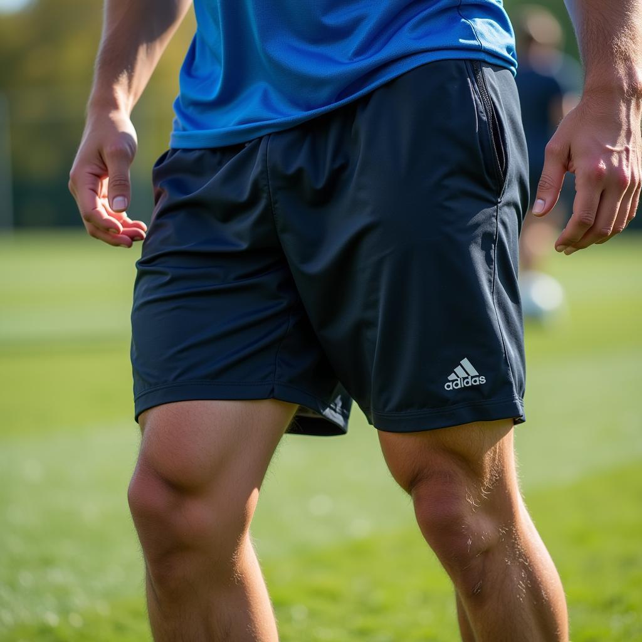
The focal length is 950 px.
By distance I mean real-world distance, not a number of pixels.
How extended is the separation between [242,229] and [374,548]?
72.6 inches

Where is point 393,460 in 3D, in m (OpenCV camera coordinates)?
(0.13, 0.25, 1.68)

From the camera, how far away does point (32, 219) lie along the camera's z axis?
25625 millimetres

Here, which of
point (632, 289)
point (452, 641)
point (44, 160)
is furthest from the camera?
point (44, 160)

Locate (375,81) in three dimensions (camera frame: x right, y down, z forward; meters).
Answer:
(0.10, -0.43, 1.69)

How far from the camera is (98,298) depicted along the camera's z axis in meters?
11.5

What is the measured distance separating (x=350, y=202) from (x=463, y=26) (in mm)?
366

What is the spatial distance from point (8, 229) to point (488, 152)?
25014 millimetres

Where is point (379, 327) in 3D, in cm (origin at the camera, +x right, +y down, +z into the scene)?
(10, 1, 163)

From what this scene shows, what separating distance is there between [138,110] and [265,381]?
2356 centimetres

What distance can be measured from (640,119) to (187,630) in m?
1.17

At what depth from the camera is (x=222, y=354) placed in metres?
1.73

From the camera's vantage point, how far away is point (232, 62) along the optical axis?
1.90 meters

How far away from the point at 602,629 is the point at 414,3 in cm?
177

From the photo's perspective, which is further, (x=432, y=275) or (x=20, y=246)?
(x=20, y=246)

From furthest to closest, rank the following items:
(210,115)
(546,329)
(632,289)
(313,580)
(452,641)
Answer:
(632,289), (546,329), (313,580), (452,641), (210,115)

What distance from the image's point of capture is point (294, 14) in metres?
1.80

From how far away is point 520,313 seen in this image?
171 centimetres

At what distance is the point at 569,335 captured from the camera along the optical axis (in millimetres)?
8148

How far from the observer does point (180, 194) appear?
191 cm

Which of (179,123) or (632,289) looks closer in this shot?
(179,123)

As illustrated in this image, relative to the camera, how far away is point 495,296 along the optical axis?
1634 mm

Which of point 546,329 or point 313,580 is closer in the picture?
point 313,580
